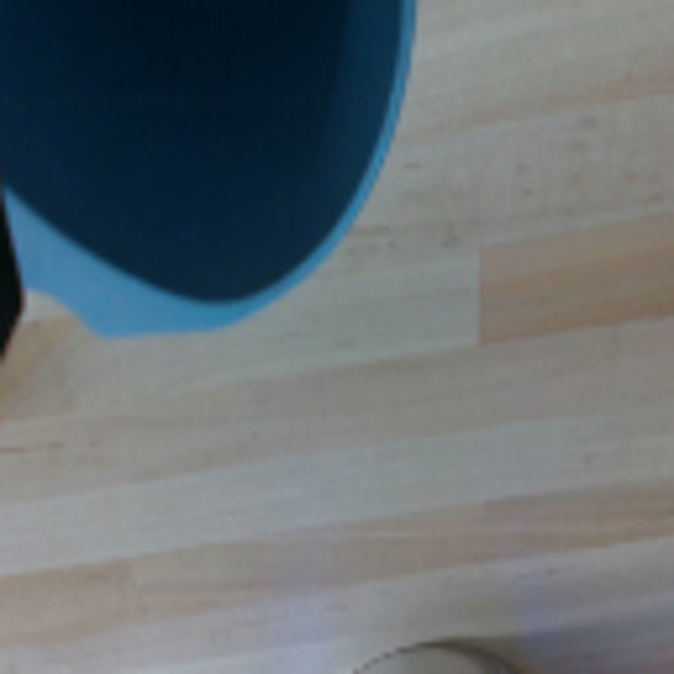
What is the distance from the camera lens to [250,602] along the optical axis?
0.339 meters

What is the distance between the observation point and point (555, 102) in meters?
0.213

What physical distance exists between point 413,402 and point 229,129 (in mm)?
153

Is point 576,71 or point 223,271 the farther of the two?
point 576,71

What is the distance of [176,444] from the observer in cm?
28.2

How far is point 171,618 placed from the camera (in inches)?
13.47

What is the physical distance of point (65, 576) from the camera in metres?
0.322

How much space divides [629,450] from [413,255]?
0.427 ft

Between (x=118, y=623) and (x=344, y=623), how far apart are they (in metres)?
0.119

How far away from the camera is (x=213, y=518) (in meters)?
0.306

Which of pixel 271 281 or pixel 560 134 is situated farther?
pixel 560 134

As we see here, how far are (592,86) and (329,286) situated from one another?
10.2 cm

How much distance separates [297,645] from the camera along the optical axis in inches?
14.11

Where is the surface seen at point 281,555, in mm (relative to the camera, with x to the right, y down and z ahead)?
(-28, 81, 321)

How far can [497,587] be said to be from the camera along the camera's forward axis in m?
0.339

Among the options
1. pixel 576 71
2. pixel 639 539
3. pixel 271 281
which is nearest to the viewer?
pixel 271 281

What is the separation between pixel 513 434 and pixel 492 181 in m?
0.097

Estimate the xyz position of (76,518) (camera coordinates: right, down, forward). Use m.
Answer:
(-0.120, 0.063, 0.302)

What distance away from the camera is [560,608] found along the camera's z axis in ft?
1.147

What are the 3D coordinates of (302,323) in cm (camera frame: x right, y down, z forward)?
(-1.4, -0.3, 25.2)

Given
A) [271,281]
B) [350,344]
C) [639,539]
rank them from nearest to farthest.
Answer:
1. [271,281]
2. [350,344]
3. [639,539]

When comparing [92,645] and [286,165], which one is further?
[92,645]

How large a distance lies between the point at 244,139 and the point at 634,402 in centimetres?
20.8
